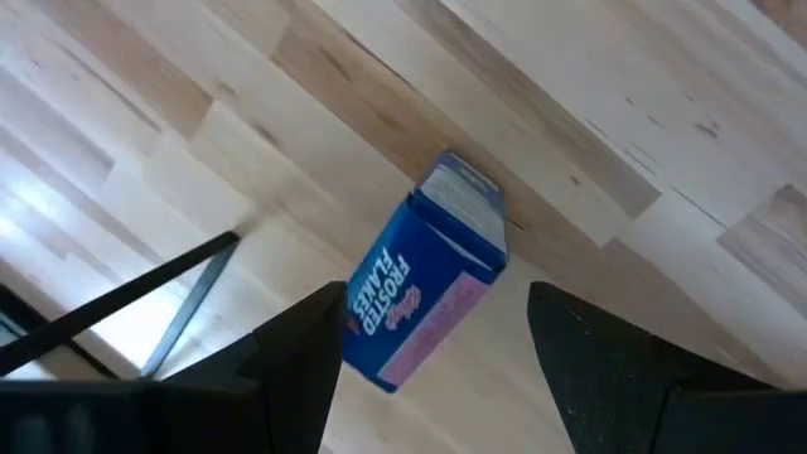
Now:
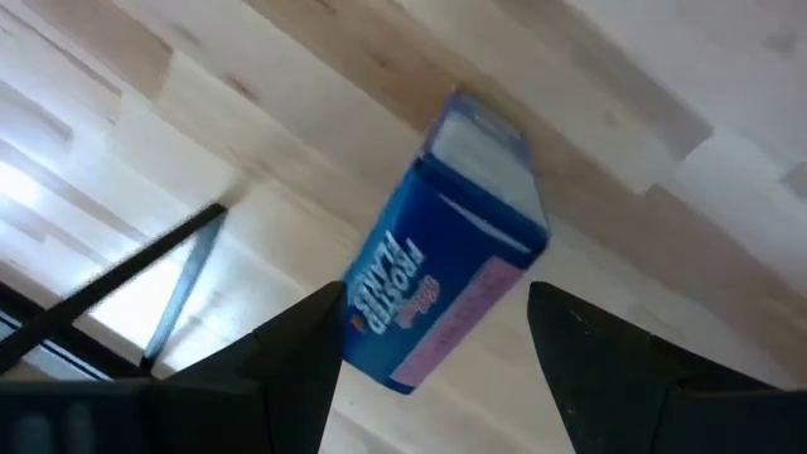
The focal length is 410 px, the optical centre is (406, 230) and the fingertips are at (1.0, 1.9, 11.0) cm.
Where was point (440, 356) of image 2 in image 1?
[420, 357]
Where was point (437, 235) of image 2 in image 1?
[421, 252]
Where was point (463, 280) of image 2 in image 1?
[440, 290]
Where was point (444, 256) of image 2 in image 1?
[426, 269]
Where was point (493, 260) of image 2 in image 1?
[464, 275]
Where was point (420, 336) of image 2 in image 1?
[404, 337]
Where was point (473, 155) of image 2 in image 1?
[454, 196]
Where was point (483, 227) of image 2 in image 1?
[457, 248]
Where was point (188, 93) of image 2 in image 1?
[220, 137]
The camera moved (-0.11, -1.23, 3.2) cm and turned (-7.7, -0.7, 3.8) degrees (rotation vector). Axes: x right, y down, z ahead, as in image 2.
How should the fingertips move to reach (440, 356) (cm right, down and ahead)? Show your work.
Match in image 1: (420, 357)
Lens distortion: small
Without the rotation = (420, 357) rotated by (7.7, 0.7, -3.8) degrees = (431, 297)
Shift in y = 297 − 356 = -59 px
Pixels from centre = 297 − 230 = 67 px
Depth = (focal length × move down − pixels from centre × move ahead) ÷ shift = (410 × (-1.23) − 67 × 3.2) ÷ (-59) = (-504.3 − 214.4) ÷ (-59) = -718.7 ÷ (-59) = 12.2 cm
Right of the camera = (x − centre x) × depth ÷ focal length = (440 − 406) × 12.2 ÷ 410 = 1.0 cm
Down from the camera = (y − centre y) × depth ÷ focal length = (356 − 230) × 12.2 ÷ 410 = 3.7 cm
Offset = (right, down, depth) − fingertips = (1.0, 3.7, 12.2) − (1.0, 1.9, 11.0) = (0.0, 1.8, 1.2) cm
Would the fingertips close on that exact spot? no
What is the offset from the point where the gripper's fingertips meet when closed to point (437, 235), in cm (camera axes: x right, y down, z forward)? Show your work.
Match in image 1: (421, 252)
Lens distortion: small
Without the rotation = (421, 252) rotated by (7.7, 0.7, -3.8) degrees = (426, 196)
Shift in y = 196 − 235 = -39 px
Pixels from centre = 196 − 230 = -34 px
Depth = (focal length × move down − pixels from centre × move ahead) ÷ shift = (410 × (-1.23) − (-34) × 3.2) ÷ (-39) = (-504.3 − (-108.8)) ÷ (-39) = -395.5 ÷ (-39) = 10.1 cm
Right of the camera = (x − centre x) × depth ÷ focal length = (437 − 406) × 10.1 ÷ 410 = 0.8 cm
Down from the camera = (y − centre y) × depth ÷ focal length = (235 − 230) × 10.1 ÷ 410 = 0.1 cm
Offset = (right, down, depth) − fingertips = (0.8, 0.1, 10.1) − (1.0, 1.9, 11.0) = (-0.2, -1.8, -0.9) cm
Would the fingertips close on that exact spot? no
